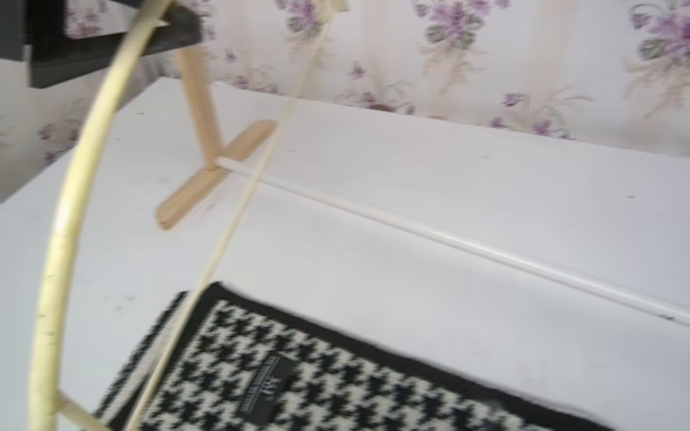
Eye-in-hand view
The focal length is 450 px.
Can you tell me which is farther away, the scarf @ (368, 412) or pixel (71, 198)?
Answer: The scarf @ (368, 412)
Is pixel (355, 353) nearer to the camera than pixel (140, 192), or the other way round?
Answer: Pixel (355, 353)
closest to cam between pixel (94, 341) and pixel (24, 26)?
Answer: Pixel (24, 26)
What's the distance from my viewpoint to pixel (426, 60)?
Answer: 64.2 centimeters
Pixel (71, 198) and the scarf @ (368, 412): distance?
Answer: 25.6 centimeters
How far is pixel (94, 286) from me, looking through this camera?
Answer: 45.8 centimeters
